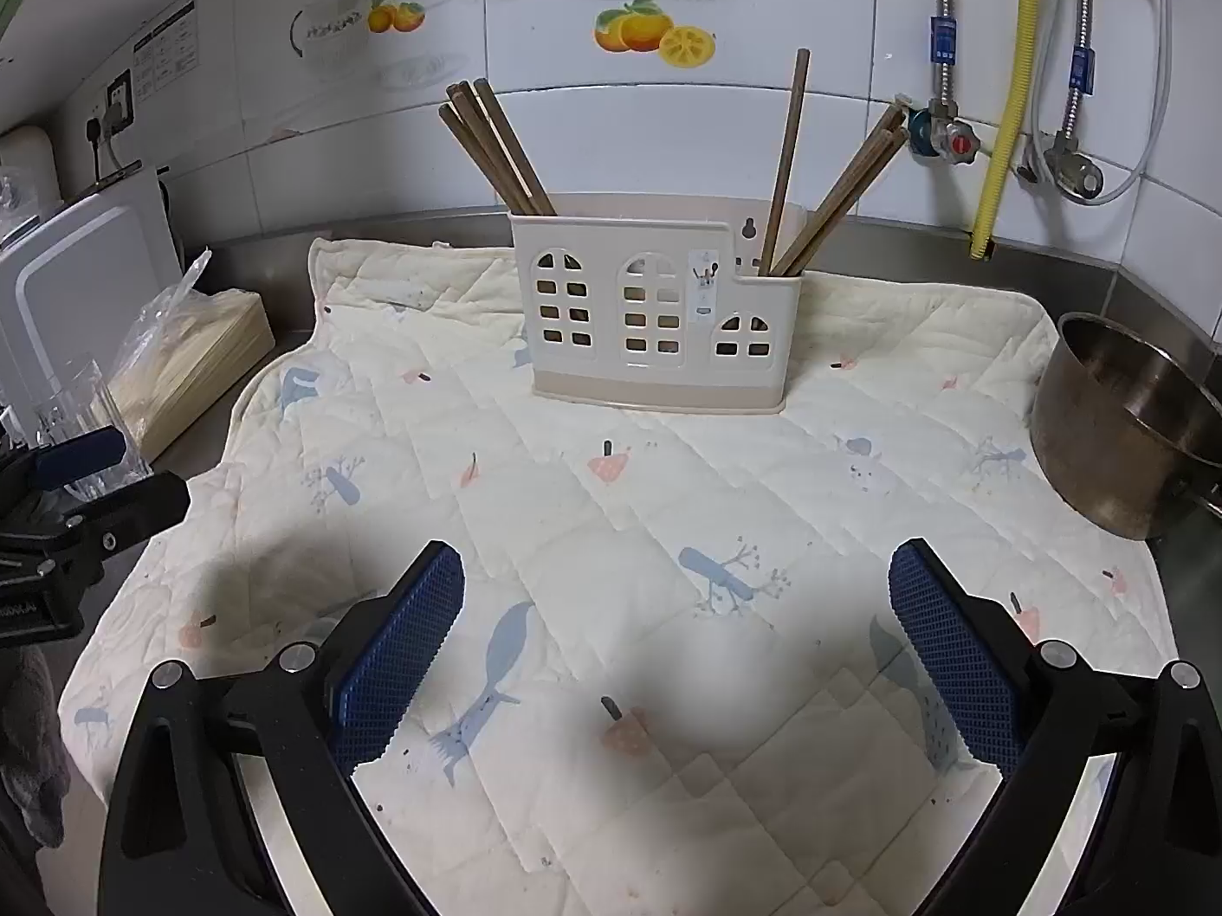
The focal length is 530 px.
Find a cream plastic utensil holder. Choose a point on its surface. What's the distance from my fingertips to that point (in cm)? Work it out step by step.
Where the fingertips would meet: pixel (676, 543), depth ≈ 12.9 cm
Cream plastic utensil holder: pixel (647, 302), depth ≈ 34.4 cm
Forward = object depth − fingertip depth = 34.4 − 12.9 = 21.5 cm
Right of the fingertips ≈ -1.7 cm
Down from the fingertips ≈ -9.8 cm
Distance = √(forward² + right² + down²) = √(21.5² + (-1.7)² + (-9.8)²) = 23.7 cm
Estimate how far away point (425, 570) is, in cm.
9.2
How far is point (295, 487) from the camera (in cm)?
30.7
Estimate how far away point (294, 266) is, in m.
0.474
